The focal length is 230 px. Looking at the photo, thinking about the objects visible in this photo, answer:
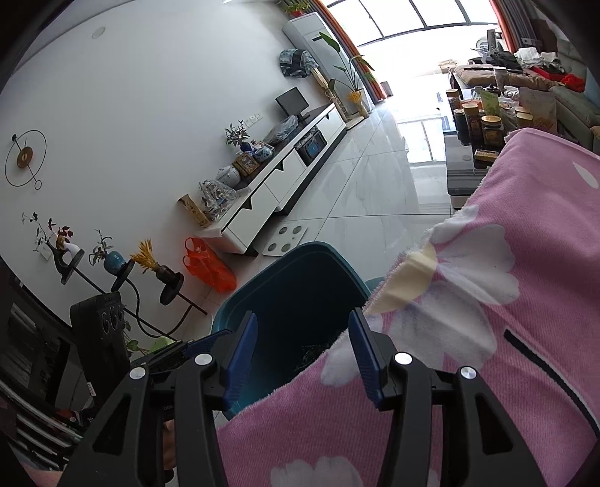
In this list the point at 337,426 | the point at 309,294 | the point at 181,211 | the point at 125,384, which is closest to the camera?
the point at 125,384

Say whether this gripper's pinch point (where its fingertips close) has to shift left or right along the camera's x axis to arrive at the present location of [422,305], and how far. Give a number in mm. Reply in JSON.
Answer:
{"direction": "right", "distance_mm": 70}

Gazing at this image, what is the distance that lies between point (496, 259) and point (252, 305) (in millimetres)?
307

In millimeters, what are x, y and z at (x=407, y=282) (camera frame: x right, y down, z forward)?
(67, 15, 136)

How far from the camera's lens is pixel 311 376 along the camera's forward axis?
129mm

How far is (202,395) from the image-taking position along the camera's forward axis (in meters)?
0.059

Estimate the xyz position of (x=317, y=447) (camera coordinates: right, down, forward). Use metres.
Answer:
(0.008, 0.096, 0.089)

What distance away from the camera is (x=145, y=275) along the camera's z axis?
125.0cm

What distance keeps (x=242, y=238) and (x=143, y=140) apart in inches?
40.92

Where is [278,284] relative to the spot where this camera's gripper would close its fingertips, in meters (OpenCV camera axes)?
(-0.036, -0.001, 0.203)

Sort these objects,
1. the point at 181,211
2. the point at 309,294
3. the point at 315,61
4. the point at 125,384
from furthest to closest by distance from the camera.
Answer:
1. the point at 315,61
2. the point at 181,211
3. the point at 309,294
4. the point at 125,384

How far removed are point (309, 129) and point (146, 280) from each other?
1871mm

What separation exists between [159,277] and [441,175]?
74.56 inches

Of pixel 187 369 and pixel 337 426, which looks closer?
pixel 187 369

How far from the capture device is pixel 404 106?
219.8 cm

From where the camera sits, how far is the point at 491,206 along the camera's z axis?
0.119 meters

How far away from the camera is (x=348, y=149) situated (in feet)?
6.815

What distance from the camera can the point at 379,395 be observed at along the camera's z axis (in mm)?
65

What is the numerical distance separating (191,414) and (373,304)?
0.124 metres

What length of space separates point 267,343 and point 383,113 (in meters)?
2.989

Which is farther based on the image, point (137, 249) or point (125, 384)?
point (137, 249)

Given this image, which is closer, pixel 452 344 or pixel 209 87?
pixel 452 344

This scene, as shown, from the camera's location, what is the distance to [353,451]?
0.081 metres

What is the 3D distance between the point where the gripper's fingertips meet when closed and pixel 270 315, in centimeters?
22.8

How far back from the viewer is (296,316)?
0.350 meters

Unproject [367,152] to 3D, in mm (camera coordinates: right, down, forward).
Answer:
(584, -958, 1847)

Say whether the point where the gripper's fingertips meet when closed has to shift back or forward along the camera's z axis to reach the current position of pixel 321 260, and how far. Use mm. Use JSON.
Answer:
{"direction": "forward", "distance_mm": 165}
